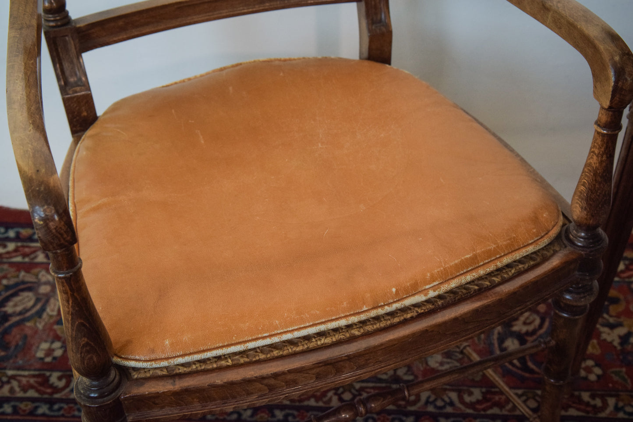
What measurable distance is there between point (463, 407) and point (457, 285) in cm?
51

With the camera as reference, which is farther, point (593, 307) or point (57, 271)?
point (593, 307)

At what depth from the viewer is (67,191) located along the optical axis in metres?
0.75

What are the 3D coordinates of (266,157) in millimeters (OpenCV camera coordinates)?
(-62, -66, 759)

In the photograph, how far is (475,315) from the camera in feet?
2.17

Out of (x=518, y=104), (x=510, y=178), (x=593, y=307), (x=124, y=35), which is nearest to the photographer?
(x=510, y=178)

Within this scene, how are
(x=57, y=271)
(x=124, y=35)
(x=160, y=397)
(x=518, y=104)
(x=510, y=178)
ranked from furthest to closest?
(x=518, y=104)
(x=124, y=35)
(x=510, y=178)
(x=160, y=397)
(x=57, y=271)

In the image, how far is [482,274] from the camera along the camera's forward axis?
65 cm

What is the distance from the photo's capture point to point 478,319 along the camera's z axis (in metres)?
0.67

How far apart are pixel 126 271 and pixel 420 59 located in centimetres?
84

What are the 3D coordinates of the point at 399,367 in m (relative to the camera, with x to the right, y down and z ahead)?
(0.09, 0.17, 0.67)

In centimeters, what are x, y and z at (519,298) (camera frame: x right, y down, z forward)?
(23, 10, 68)

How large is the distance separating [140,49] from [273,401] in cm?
84

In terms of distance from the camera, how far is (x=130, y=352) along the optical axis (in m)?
0.57

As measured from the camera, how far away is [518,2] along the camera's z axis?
0.73 metres

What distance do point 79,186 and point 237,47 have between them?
59 centimetres

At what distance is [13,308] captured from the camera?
1.25 metres

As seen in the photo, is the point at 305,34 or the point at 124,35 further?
the point at 305,34

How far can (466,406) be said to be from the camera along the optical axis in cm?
107

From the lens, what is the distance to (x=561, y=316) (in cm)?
75

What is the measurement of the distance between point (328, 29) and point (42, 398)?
2.86 ft

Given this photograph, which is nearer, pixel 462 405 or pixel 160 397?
pixel 160 397

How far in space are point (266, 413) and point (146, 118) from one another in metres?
0.56
